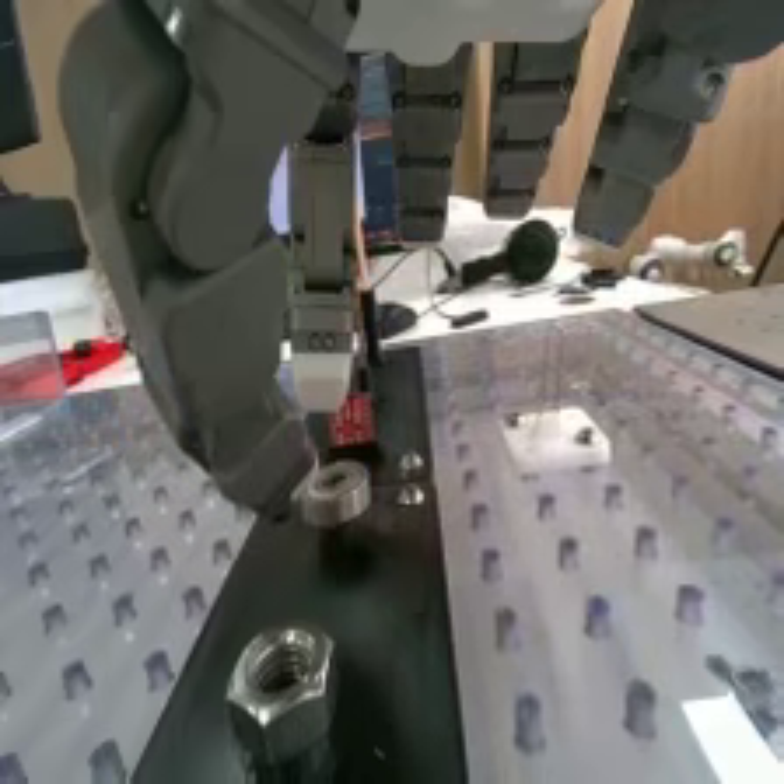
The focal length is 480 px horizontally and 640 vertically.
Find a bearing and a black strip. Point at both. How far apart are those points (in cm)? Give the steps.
Bearing: at (337, 495), depth ≈ 14.8 cm
Black strip: at (393, 603), depth ≈ 13.0 cm
Gap across the image ≈ 2.6 cm
Depth gap = 14.8 - 13.0 = 1.8 cm
Total distance = √(gap across the image² + depth gap²) = √(2.6² + 1.8²) = 3.2 cm
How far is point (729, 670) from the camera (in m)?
0.108
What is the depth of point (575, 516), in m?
0.166
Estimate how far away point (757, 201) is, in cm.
250.5
